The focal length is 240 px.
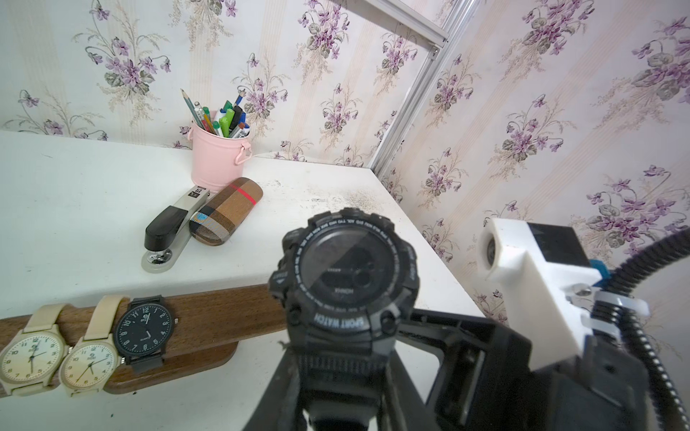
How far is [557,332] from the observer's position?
0.109 m

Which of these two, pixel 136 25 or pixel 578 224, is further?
pixel 578 224

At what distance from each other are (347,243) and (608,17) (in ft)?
2.228

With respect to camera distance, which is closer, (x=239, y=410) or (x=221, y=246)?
(x=239, y=410)

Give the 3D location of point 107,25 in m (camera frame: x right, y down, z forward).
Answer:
(-0.375, -0.282, 0.389)

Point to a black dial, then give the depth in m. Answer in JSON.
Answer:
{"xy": [143, 330], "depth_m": 0.204}

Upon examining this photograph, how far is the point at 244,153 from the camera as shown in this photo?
0.448 metres

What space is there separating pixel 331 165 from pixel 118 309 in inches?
23.26

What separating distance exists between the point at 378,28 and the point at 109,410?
0.754m

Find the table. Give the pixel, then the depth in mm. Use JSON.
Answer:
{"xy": [93, 208], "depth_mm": 354}

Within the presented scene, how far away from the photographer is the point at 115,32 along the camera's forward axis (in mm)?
398

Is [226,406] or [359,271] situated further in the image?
[226,406]

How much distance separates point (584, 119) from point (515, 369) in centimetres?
58.1

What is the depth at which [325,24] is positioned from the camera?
0.531 meters

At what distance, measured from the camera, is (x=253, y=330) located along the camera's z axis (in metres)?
0.251

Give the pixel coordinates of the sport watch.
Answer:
(349, 268)

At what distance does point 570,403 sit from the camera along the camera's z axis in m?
0.072

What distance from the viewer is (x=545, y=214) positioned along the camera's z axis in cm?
51.2

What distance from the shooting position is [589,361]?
7.6 centimetres

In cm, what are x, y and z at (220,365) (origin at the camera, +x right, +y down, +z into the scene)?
(-14.0, 16.7, 28.2)
